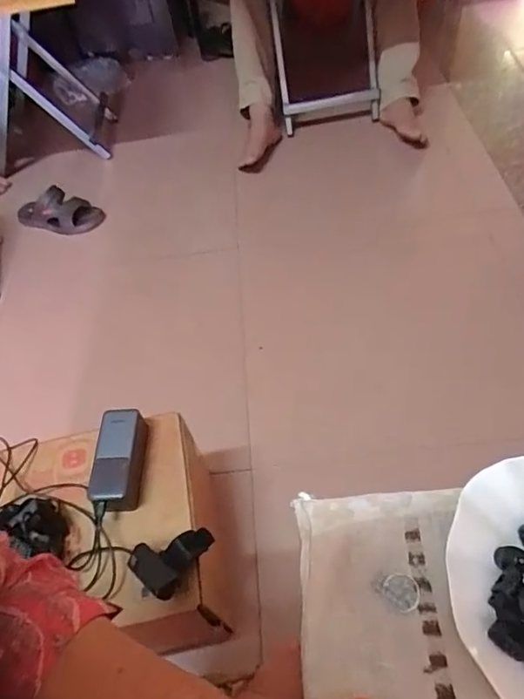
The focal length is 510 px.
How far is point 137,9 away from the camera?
177.3 centimetres

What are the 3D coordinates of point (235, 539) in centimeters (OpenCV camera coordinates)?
(-4.5, 32.3, 87.3)

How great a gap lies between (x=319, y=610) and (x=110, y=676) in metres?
0.134

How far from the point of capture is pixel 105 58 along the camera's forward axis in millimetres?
1804

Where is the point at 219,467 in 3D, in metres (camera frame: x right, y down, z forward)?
(-0.079, 0.222, 0.967)

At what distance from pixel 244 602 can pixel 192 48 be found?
72.99 inches

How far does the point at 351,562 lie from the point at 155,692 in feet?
0.486

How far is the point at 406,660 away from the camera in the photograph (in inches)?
12.66

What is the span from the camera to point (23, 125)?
1.591 metres

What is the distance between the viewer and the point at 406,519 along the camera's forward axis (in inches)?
14.65

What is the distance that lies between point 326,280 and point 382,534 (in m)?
1.527

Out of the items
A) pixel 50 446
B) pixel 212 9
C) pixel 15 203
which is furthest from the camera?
pixel 212 9

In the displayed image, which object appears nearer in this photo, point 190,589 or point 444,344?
point 190,589

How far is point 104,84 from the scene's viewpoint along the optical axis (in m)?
1.847

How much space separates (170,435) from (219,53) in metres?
1.599

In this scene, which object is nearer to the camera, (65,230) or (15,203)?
(65,230)

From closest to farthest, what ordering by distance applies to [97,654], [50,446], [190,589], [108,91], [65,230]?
1. [97,654]
2. [190,589]
3. [50,446]
4. [65,230]
5. [108,91]

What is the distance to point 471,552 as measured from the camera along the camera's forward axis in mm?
340

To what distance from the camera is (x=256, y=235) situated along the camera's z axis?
5.990 feet

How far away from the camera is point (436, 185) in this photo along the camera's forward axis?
1474 mm

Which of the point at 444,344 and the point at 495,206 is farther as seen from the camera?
the point at 444,344

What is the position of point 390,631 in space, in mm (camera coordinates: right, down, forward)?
(83, 182, 332)

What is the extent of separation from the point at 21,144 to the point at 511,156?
1.484 meters
